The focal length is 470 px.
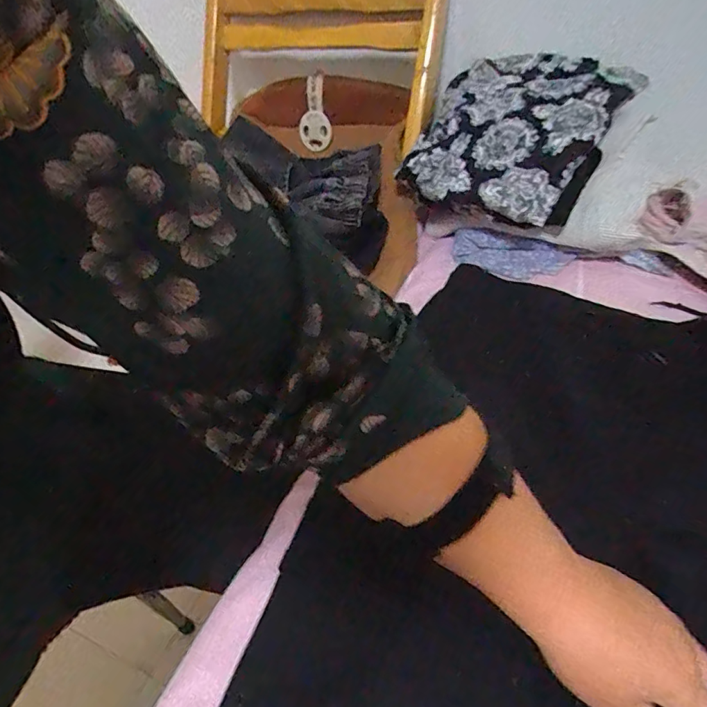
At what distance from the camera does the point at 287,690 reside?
31.3 centimetres

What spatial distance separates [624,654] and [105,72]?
33.1cm

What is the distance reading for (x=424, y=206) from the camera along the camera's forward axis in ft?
2.110

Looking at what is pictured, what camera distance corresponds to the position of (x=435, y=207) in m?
0.629

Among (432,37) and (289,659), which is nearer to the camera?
(289,659)

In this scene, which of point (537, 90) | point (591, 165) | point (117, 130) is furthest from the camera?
point (537, 90)

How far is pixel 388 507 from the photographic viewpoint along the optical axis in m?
0.228

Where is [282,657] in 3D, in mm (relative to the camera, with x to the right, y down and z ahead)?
(-49, 211, 325)

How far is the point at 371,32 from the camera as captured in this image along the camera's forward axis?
0.735 m

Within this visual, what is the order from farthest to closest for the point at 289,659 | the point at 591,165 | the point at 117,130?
the point at 591,165
the point at 289,659
the point at 117,130

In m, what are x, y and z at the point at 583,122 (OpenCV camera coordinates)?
(0.270, -0.271, 0.550)

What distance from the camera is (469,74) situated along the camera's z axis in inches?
24.65

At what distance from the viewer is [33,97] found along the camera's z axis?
0.125 m

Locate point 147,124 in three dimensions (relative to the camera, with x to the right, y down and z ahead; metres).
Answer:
(-0.064, -0.071, 0.146)

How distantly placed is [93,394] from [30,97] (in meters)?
0.450

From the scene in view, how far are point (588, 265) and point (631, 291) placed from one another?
59 millimetres

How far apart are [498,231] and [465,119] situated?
0.500ft

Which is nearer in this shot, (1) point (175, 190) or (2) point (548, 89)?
(1) point (175, 190)

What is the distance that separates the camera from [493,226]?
23.10 inches

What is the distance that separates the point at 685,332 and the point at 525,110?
1.087 feet

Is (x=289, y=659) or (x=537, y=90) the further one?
(x=537, y=90)

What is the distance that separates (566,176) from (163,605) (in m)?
0.779

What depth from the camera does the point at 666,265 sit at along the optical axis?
0.563 meters
